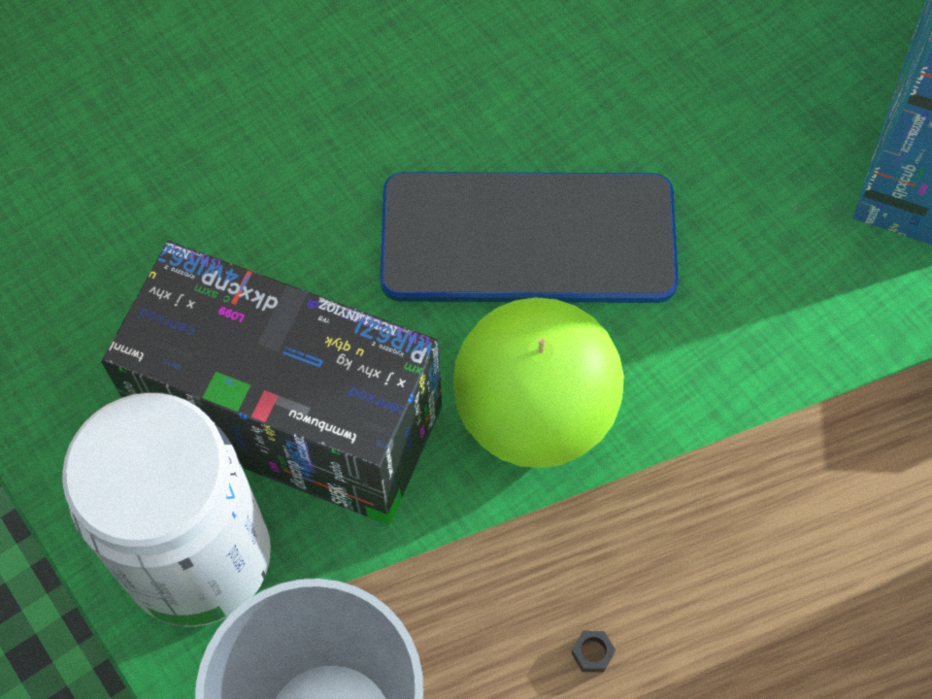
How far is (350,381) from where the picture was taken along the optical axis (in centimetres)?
61.2

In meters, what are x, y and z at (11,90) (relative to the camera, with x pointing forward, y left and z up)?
(0.763, 0.233, 0.132)

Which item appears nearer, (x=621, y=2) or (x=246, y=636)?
(x=246, y=636)

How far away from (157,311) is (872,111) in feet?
1.227

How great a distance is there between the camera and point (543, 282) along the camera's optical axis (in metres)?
0.707

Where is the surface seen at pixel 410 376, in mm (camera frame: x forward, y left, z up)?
(613, 23, -11)

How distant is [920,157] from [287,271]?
0.977ft

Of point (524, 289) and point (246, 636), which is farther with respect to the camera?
point (524, 289)

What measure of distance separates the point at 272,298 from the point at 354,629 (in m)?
0.142

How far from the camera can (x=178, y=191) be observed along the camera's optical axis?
73.8 cm

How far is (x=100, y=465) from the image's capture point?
21.78 inches

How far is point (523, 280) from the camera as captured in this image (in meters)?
0.707

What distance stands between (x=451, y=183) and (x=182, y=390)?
0.620ft

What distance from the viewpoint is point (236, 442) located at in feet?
2.113

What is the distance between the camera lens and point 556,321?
634mm

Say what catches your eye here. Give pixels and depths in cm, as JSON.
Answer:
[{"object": "nut", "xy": [603, 642], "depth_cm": 63.7}, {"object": "box", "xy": [284, 377], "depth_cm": 61.3}]

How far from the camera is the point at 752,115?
0.754 metres
